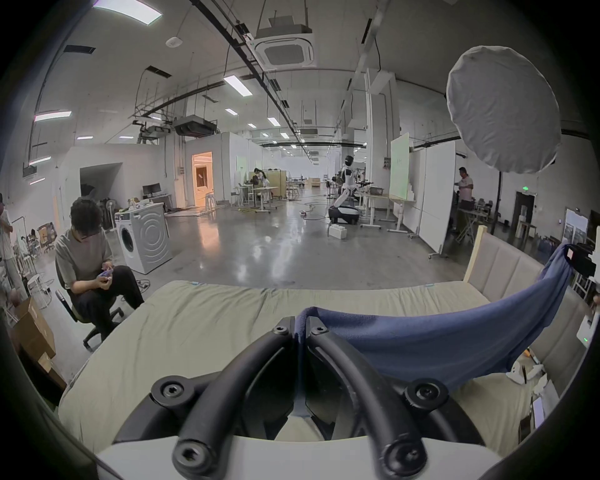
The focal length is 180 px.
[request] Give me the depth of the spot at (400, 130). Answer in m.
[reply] around 4.501 metres
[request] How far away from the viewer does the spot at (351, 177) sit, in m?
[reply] around 3.597 metres
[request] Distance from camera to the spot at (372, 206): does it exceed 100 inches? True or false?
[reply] true
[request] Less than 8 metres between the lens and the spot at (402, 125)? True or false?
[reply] true
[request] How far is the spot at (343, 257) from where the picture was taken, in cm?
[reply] around 237.2 centimetres
